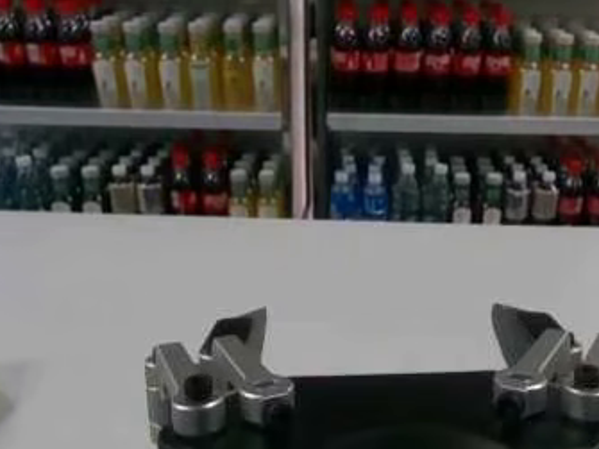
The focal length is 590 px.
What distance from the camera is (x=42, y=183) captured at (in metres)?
1.578

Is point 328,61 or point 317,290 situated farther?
point 328,61

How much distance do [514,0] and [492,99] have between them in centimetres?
37.6

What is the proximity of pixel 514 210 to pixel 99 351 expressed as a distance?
1208 millimetres

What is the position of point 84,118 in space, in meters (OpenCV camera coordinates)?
(-0.487, -0.243, 1.470)

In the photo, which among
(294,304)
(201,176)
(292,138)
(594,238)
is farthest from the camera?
(201,176)

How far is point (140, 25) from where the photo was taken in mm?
1432

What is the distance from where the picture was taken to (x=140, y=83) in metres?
1.450

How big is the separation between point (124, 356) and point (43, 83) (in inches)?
48.78

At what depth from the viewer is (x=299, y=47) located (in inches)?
49.43

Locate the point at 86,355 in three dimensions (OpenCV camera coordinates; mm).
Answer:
(-143, 90, 433)

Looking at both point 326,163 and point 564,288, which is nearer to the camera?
point 564,288

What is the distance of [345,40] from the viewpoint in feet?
4.465

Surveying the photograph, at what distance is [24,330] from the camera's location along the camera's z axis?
466 mm

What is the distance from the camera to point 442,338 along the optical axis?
42.8 cm

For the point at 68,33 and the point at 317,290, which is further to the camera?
the point at 68,33

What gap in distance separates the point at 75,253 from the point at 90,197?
104.1 centimetres

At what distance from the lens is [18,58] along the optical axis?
1.464 metres

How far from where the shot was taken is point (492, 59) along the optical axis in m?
1.336

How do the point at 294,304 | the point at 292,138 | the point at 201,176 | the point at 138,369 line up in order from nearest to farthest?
the point at 138,369
the point at 294,304
the point at 292,138
the point at 201,176

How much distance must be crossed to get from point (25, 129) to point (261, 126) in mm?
742

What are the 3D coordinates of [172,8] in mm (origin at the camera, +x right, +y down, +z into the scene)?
(-330, -576, 1659)

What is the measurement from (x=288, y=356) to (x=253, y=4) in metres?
1.410
